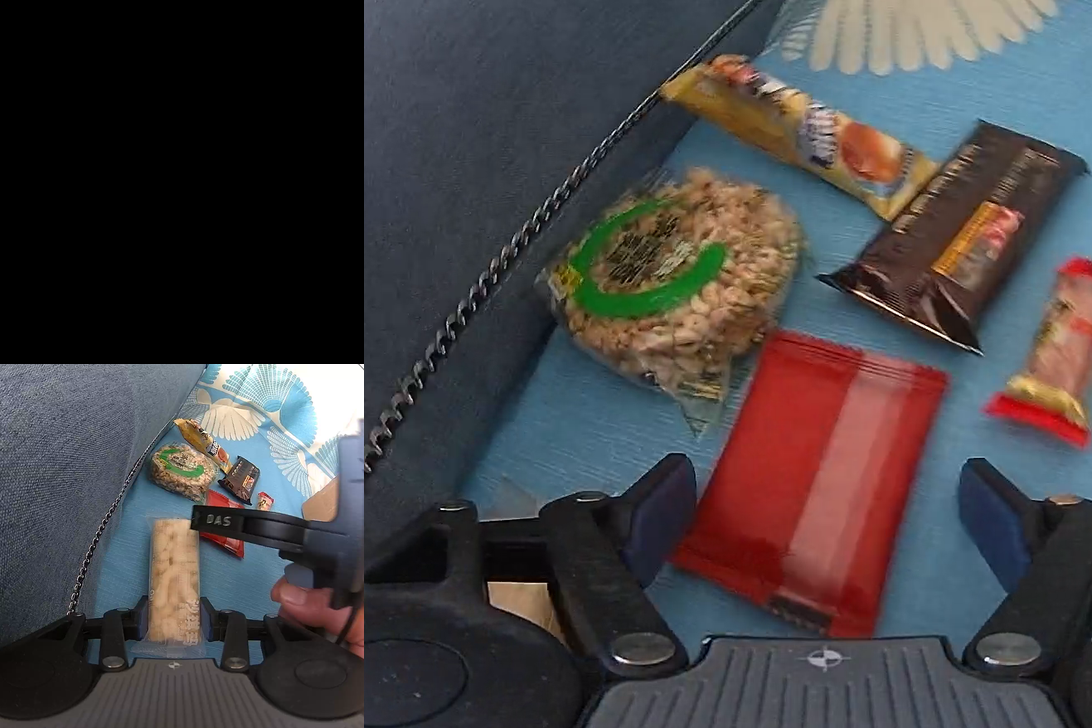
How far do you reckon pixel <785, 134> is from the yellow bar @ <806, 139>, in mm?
10 millimeters.

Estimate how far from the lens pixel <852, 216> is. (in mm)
222 millimeters.

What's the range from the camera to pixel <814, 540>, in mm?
152 millimeters.

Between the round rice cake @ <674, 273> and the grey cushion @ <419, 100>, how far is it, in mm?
96 millimeters.

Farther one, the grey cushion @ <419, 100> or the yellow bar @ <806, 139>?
The yellow bar.

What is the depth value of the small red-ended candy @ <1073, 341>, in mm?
163 millimeters.

